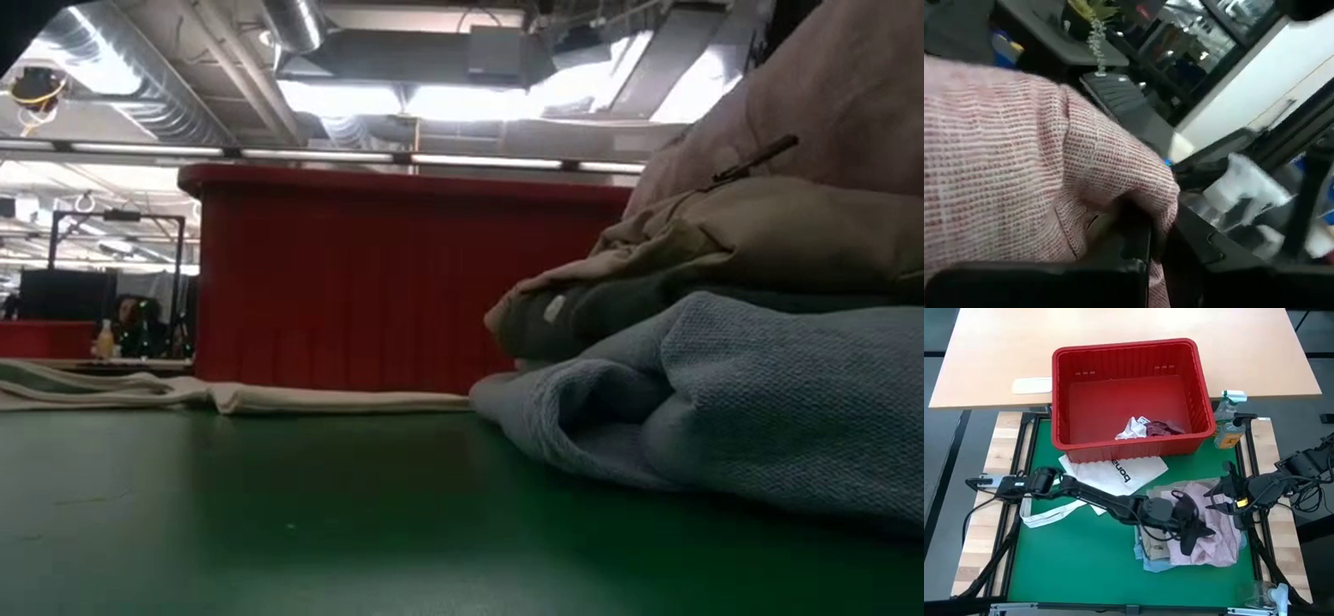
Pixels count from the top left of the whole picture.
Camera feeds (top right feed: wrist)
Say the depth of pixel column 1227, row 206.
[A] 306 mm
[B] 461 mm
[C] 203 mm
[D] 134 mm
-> [A] 306 mm
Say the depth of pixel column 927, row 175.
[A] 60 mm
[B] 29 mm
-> [A] 60 mm
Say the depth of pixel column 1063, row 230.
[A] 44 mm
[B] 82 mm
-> [B] 82 mm
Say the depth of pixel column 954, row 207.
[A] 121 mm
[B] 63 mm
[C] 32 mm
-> [B] 63 mm
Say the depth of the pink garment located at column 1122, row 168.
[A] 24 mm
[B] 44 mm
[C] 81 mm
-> [C] 81 mm
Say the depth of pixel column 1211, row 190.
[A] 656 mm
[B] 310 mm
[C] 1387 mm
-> [B] 310 mm
